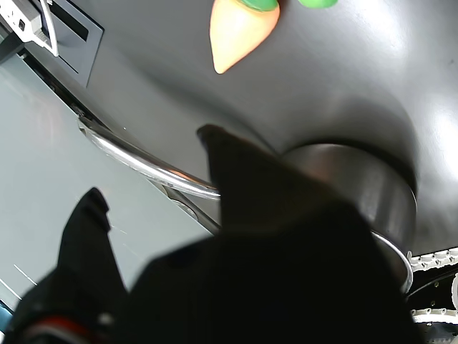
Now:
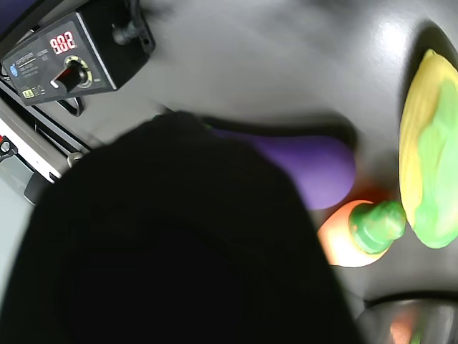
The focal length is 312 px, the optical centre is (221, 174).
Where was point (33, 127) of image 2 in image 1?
out of view
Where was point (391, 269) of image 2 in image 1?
[297, 92]
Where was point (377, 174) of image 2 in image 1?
out of view
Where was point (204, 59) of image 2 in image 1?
out of view
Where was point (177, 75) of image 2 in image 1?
out of view
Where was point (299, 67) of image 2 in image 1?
out of view
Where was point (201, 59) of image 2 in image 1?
out of view
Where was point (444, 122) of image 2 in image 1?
out of view
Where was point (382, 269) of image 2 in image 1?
[289, 93]
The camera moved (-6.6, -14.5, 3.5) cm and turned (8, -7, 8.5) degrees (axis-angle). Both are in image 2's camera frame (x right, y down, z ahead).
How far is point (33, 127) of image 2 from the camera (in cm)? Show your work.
Match in image 1: out of view, so can't triangulate
Estimated depth: about 37.1 cm
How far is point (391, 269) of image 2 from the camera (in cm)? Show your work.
Match in image 1: (297, 92)
Lens distortion: too large to triangulate
Estimated depth: about 25.1 cm
